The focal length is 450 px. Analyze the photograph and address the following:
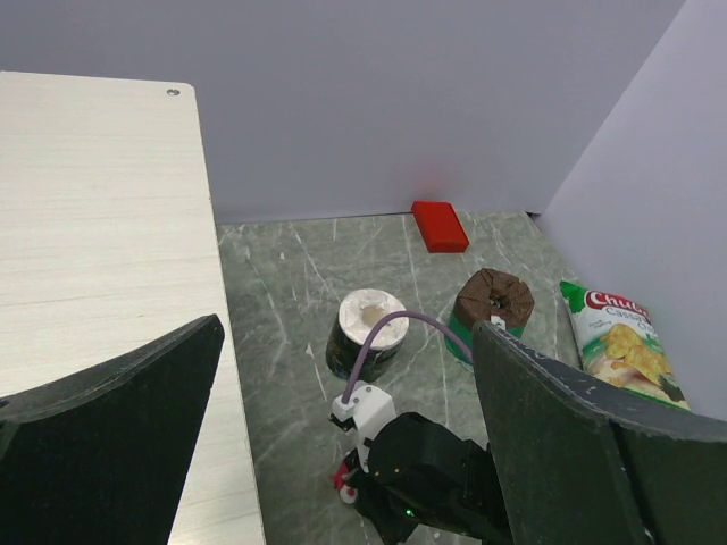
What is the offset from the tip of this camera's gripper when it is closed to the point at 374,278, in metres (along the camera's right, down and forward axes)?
(0.028, -0.012, 0.651)

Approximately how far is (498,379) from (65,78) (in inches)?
18.12

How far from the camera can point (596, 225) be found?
94.1cm

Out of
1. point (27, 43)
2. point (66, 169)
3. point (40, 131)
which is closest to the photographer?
point (66, 169)

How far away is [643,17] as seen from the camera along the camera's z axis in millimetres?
738

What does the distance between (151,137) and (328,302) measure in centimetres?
42.3

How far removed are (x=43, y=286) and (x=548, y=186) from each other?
997 millimetres

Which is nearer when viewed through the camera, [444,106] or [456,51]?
[456,51]

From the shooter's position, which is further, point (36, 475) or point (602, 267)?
point (602, 267)

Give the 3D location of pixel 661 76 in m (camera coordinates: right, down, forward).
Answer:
(0.532, -0.353, 0.780)

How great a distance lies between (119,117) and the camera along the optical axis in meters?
0.377

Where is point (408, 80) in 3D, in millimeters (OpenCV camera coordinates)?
(75, -318, 720)

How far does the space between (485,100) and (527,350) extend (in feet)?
2.544

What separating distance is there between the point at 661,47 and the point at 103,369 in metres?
0.992

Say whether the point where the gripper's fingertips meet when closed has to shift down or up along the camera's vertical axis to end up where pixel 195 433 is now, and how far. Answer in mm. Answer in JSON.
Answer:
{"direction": "down", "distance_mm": 29}

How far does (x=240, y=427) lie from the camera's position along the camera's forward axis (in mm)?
226

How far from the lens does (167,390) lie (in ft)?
0.364

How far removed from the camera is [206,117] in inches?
26.34

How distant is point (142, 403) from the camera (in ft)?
0.324

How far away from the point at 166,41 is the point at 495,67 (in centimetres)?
51.2

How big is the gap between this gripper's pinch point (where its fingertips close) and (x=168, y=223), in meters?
0.212

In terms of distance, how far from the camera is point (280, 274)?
758 mm

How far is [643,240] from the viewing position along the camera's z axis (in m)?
0.848

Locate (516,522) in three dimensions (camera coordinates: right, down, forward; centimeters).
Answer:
(3.7, 5.9, 10.5)

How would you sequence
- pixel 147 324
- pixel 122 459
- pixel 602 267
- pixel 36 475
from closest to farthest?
pixel 36 475 < pixel 122 459 < pixel 147 324 < pixel 602 267

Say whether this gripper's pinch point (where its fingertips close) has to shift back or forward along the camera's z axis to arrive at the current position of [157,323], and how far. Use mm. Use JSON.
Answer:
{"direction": "forward", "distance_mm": 106}

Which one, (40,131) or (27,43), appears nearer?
(40,131)
